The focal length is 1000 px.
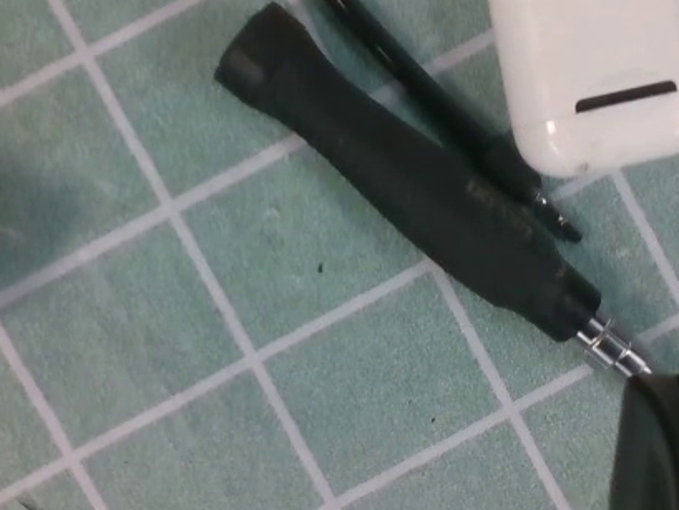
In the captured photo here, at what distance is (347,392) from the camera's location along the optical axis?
0.238 meters

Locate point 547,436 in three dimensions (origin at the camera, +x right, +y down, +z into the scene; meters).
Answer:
(0.049, 0.043, 0.241)

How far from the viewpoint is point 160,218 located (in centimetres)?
23.2

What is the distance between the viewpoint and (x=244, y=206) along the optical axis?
0.234 m

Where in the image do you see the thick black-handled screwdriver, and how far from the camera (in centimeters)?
(429, 186), 21.8 centimeters

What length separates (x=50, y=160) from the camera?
9.08 inches

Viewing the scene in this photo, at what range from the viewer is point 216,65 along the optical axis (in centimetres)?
23.2

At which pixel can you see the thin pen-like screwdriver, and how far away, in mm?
(377,44), 230 mm

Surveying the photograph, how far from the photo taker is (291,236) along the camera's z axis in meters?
0.235

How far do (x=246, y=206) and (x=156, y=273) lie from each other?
0.026 meters

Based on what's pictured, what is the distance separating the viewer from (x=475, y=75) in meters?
0.236

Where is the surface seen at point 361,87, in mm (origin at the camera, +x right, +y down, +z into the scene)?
(5, -39, 234)

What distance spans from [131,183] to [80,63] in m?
0.030

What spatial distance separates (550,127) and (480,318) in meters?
0.048

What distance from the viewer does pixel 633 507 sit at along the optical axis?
0.112 metres

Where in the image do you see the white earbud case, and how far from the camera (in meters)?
(601, 44), 0.219 meters

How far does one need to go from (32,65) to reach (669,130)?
5.62 inches
